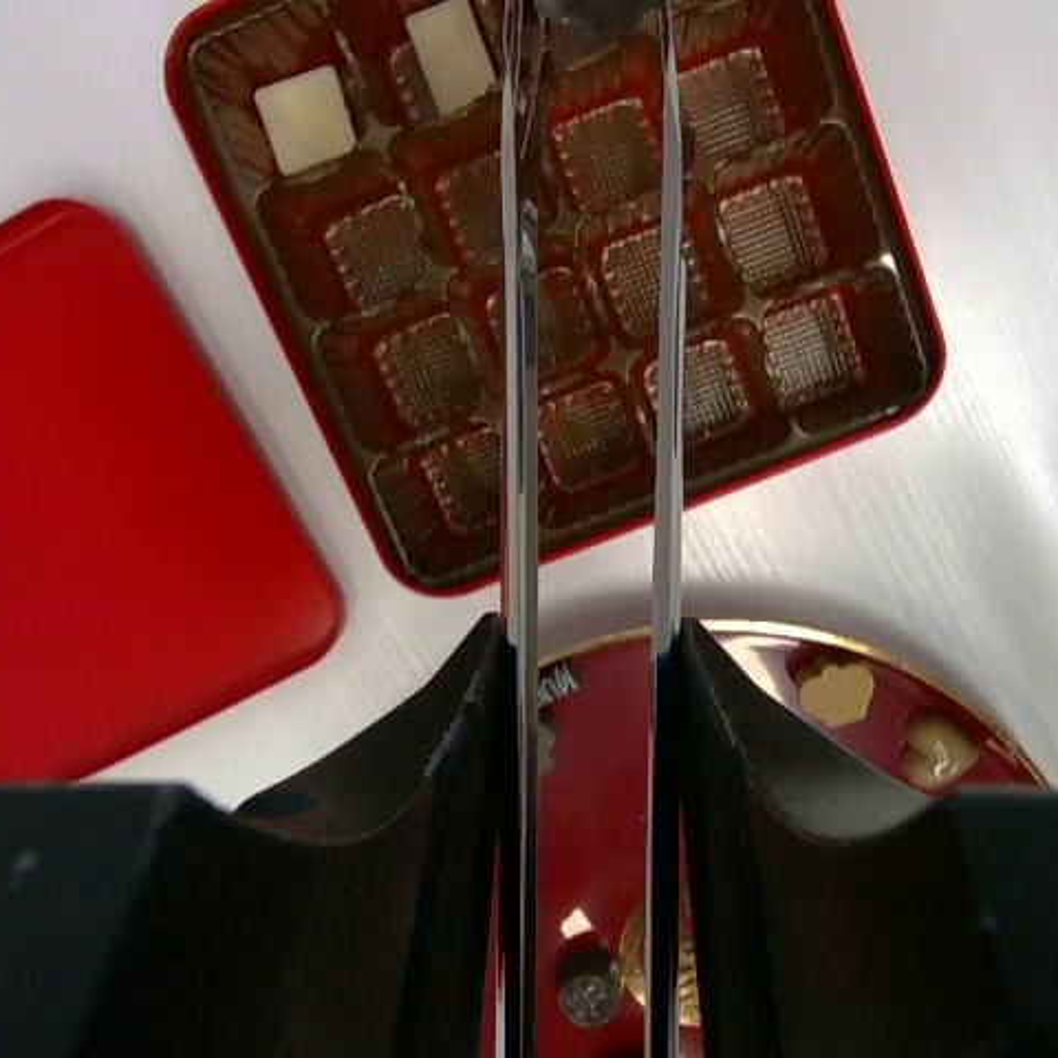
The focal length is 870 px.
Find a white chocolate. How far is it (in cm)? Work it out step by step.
Location: (303, 111)
Opposite edges: (267, 134), (346, 106)
Apparent size = sqrt((346 - 267)^2 + (134 - 106)^2) = 84 px
Real size ≈ 2.7 cm
Distance = focal length * real size / apparent size = 870 * 2.7 / 84 = 28.0 cm
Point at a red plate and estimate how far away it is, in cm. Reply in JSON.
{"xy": [115, 578], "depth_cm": 32.8}
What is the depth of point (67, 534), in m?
0.325
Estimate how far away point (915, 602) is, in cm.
32.9
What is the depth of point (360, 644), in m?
0.334
